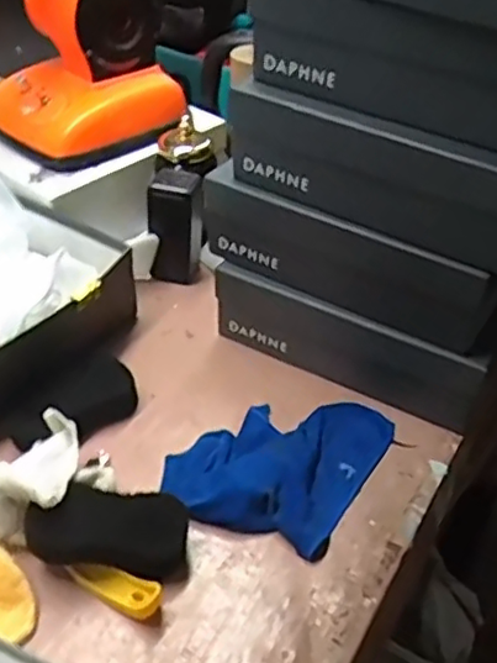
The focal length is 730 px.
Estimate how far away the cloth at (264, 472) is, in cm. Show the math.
Endpoints: (164, 464), (379, 464)
Real span ~ 20.2 cm
Span in pixels = 379 - 164 = 215 px
Depth = focal length * real span / span in pixels = 730 * 20.2 / 215 = 68.6 cm
